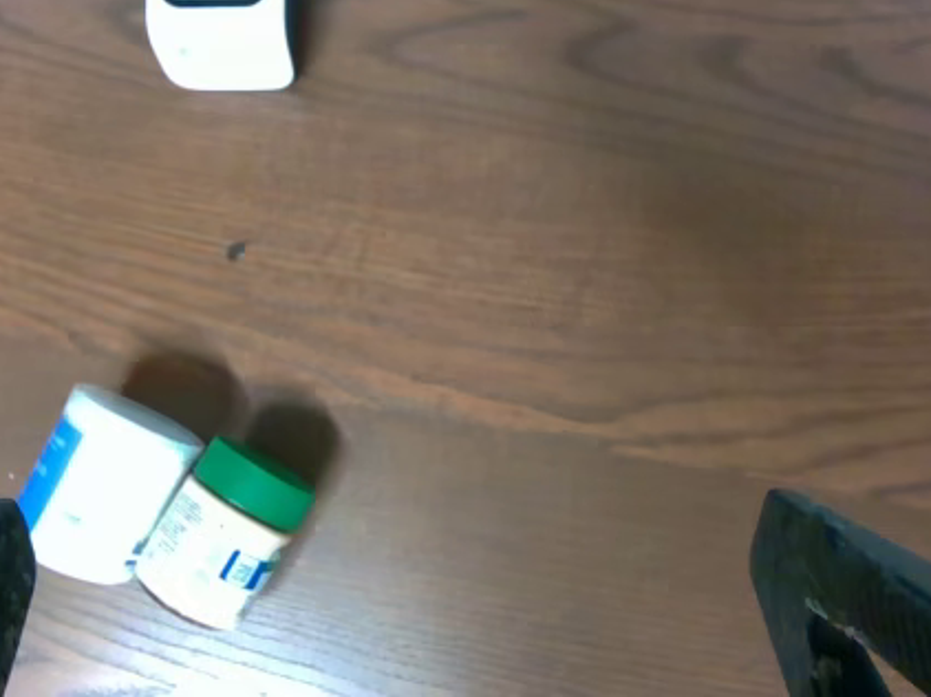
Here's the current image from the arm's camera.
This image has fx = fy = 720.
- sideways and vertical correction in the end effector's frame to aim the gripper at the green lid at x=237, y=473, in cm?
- It's 7.7cm to the left and 17.1cm down.
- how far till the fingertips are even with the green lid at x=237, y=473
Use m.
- About 0.234m, forward only.
